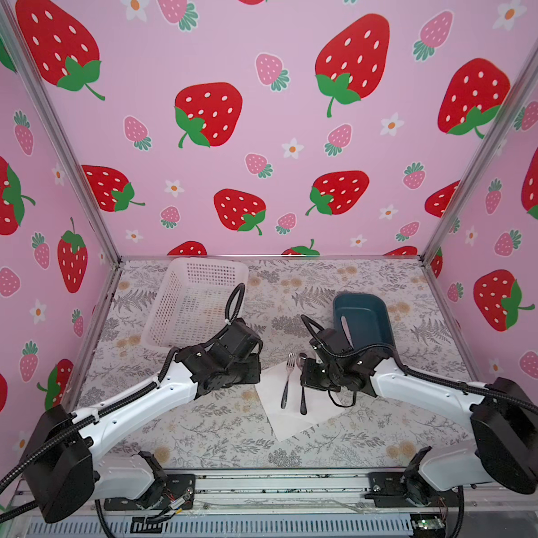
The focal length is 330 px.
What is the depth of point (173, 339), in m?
1.018
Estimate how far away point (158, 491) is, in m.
0.666
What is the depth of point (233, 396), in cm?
90.6
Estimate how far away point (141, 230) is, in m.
1.184
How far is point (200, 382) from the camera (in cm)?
54.6
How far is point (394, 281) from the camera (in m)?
1.180
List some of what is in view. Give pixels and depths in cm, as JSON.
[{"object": "right aluminium corner post", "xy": [471, 194], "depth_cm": 103.6}, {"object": "aluminium base rail", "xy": [228, 503], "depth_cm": 74.5}, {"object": "aluminium corner frame post", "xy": [111, 234], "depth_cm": 119.4}]
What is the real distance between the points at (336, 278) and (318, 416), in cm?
50.7
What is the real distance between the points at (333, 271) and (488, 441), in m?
0.814
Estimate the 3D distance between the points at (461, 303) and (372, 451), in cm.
60.8
